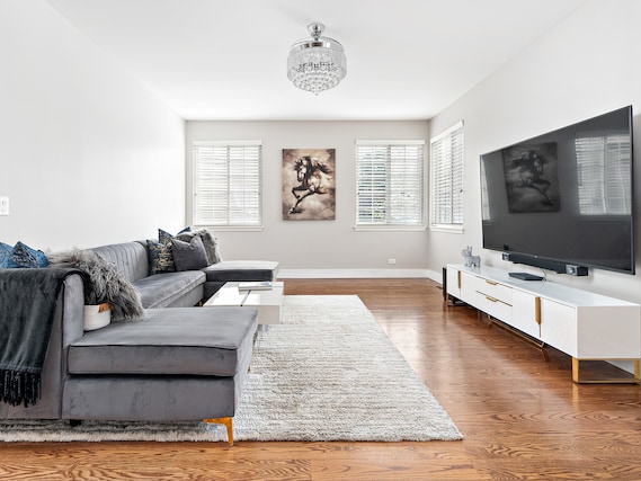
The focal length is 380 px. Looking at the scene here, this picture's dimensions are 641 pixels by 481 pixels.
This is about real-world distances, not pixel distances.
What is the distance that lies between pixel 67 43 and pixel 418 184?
17.4ft

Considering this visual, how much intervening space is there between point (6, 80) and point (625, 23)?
4187 millimetres

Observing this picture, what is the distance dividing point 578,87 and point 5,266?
4148mm

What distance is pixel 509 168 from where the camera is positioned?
149 inches

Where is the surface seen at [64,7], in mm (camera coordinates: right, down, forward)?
(-2042, -1861, 2989)

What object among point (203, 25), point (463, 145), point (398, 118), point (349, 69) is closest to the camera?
point (203, 25)

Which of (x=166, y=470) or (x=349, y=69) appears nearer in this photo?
(x=166, y=470)

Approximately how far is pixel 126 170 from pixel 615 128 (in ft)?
14.8

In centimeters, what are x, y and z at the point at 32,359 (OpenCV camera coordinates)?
(-125, 52, 162)

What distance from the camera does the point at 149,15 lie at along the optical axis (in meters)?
3.12

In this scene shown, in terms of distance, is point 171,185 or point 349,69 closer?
point 349,69

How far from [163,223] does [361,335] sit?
3630 millimetres

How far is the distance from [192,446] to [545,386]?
2064 mm

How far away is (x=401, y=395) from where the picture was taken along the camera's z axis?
2190 mm

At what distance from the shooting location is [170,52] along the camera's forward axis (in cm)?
385

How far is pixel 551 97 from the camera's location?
3482mm

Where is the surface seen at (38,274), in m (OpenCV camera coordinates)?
(-1.27, 0.15, 1.68)

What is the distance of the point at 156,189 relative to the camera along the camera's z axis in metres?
5.26

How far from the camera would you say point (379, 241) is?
22.0ft

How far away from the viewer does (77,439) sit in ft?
5.56

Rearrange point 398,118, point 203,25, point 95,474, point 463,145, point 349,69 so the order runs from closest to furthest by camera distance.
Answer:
point 95,474 → point 203,25 → point 349,69 → point 463,145 → point 398,118

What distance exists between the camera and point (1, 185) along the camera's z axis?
2479 millimetres

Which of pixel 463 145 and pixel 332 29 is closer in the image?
pixel 332 29
